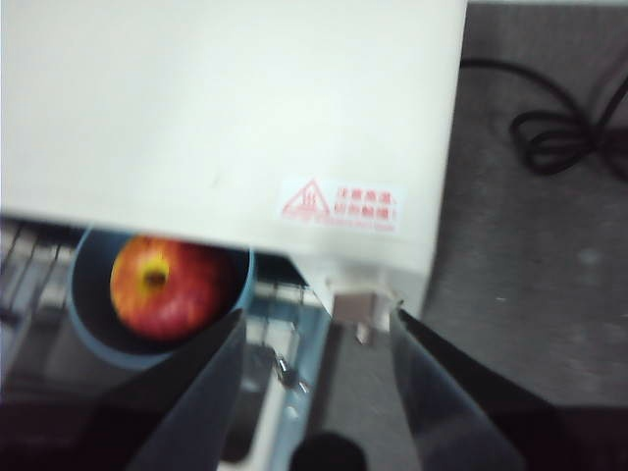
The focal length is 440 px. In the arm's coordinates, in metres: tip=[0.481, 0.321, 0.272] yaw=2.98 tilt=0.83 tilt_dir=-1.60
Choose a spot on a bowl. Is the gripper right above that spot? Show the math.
Bowl: pixel (98, 334)
Spot straight below the gripper: (363, 400)
Gap right in the picture ≈ -0.147 m
Gap up in the picture ≈ 0.025 m
Picture right, in the arm's axes = (cos(yaw), sin(yaw)) = (cos(2.98), sin(2.98)) = (-0.987, 0.161)
Picture up, in the arm's axes = (-sin(yaw), cos(yaw)) = (-0.161, -0.987)
Move = gap right × picture right + gap up × picture up = -0.147 × (-0.987, 0.161) + 0.025 × (-0.161, -0.987) = (0.141, -0.048) m
Target = tip + move = (0.481, 0.321) + (0.141, -0.048) = (0.622, 0.273) m
Length of the move = √(0.141² + (-0.048)²) = 0.149 m
Lined up (within 0.02 m)? 0.149 ≥ 0.02, so no
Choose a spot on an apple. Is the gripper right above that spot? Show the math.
Apple: pixel (169, 285)
Spot straight below the gripper: (363, 400)
Gap right in the picture ≈ -0.103 m
Gap up in the picture ≈ 0.050 m
Picture right, in the arm's axes = (cos(yaw), sin(yaw)) = (cos(2.98), sin(2.98)) = (-0.987, 0.161)
Picture up, in the arm's axes = (-sin(yaw), cos(yaw)) = (-0.161, -0.987)
Move = gap right × picture right + gap up × picture up = -0.103 × (-0.987, 0.161) + 0.050 × (-0.161, -0.987) = (0.094, -0.066) m
Target = tip + move = (0.481, 0.321) + (0.094, -0.066) = (0.575, 0.255) m
Length of the move = √(0.094² + (-0.066)²) = 0.115 m
Lined up (within 0.02 m)? 0.115 ≥ 0.02, so no
